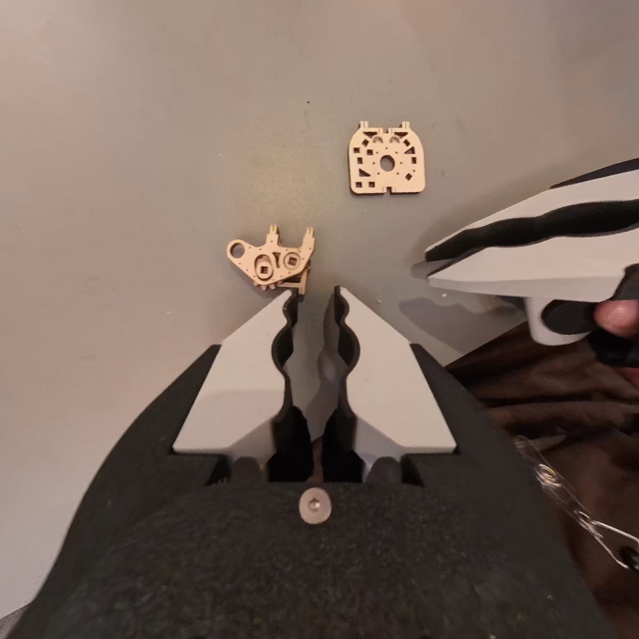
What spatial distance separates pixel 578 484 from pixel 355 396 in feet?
0.680

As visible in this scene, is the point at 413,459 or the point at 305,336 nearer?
the point at 413,459

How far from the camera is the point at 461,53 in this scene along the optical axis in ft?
0.531

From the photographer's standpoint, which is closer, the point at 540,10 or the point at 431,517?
the point at 431,517

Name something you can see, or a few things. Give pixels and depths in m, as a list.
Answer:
- flat square wooden plate (387, 161): 0.159 m

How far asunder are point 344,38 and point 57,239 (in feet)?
0.624

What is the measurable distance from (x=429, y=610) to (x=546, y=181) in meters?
0.229

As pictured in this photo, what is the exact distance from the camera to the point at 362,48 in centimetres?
15.4

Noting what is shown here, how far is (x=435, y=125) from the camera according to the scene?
0.531 feet

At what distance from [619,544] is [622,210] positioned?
178mm

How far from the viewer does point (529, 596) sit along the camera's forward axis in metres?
0.040

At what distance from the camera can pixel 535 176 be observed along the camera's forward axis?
172 mm

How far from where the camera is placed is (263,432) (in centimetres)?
6.7

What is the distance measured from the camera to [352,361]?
10.2cm

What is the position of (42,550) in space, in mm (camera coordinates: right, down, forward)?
(-145, 121, 141)

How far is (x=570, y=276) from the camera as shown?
0.099 meters

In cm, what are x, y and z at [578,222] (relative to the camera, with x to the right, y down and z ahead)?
(12.0, -4.5, 12.5)

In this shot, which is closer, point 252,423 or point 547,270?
point 252,423
